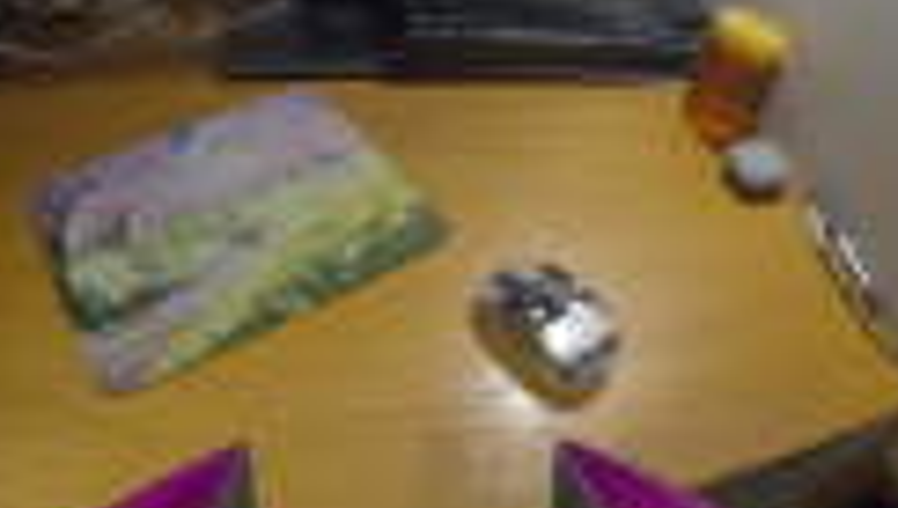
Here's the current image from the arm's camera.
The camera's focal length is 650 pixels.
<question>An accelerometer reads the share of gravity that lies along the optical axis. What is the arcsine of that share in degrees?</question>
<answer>48°</answer>
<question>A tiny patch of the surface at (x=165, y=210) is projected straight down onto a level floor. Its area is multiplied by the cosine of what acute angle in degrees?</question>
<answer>1°</answer>
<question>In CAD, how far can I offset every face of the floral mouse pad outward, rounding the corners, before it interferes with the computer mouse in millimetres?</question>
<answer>57 mm</answer>
